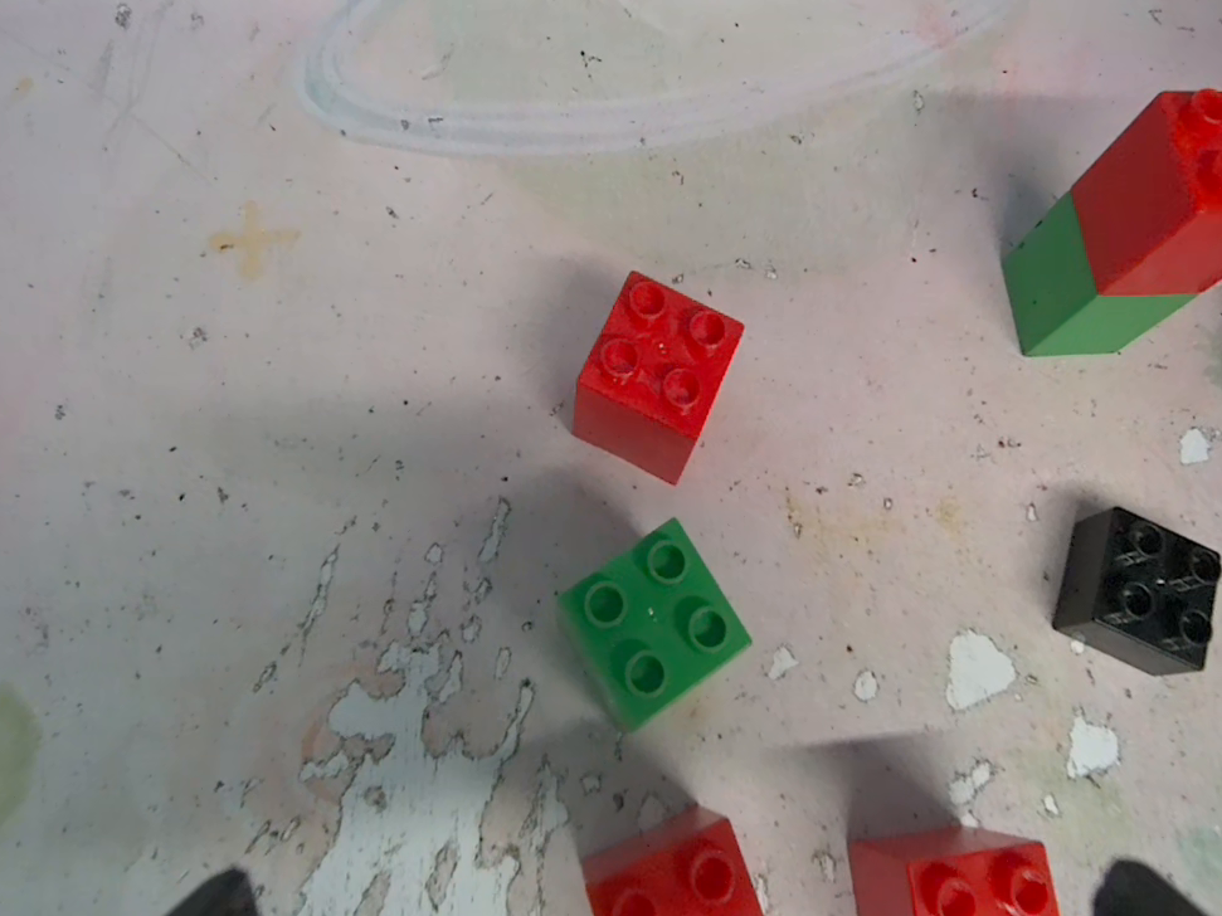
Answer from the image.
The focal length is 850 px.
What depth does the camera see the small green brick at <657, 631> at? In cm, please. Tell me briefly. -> Measured from the camera, the small green brick at <657, 631> is 18.5 cm away.
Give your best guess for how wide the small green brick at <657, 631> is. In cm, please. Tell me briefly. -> The breadth of the small green brick at <657, 631> is about 3.3 cm.
